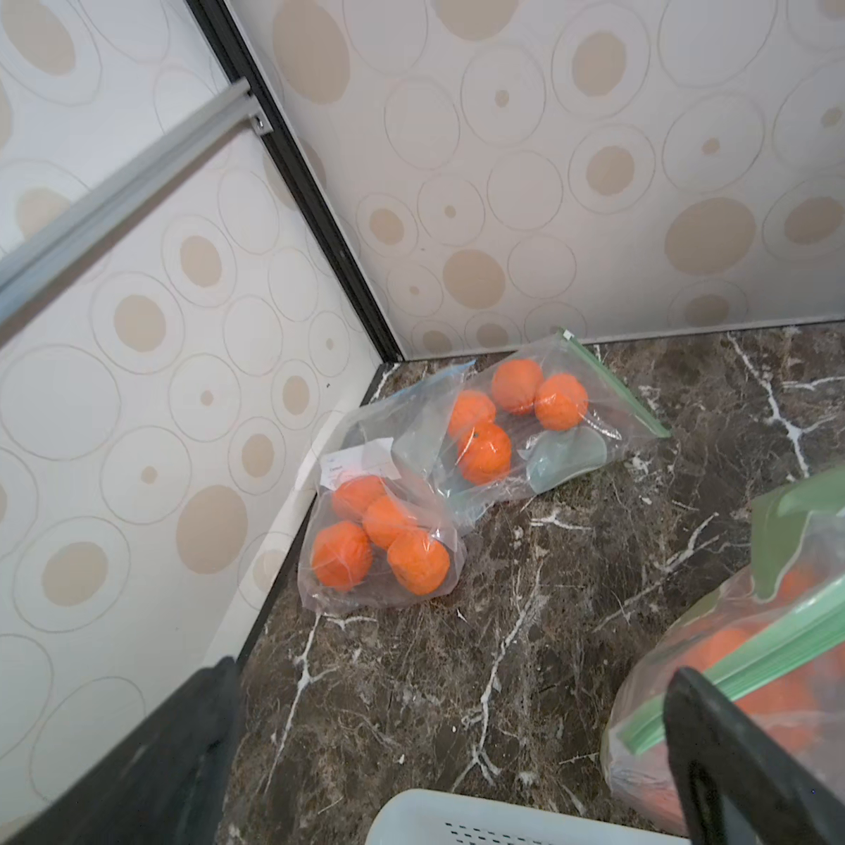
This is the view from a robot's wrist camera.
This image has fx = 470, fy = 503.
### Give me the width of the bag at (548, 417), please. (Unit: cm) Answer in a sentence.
Side to side, the width of the bag at (548, 417) is about 18.3 cm.

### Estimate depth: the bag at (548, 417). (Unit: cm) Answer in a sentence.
The range from the camera to the bag at (548, 417) is 61.4 cm.

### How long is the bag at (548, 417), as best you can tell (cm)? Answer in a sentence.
In real life, the bag at (548, 417) is about 25.9 cm long.

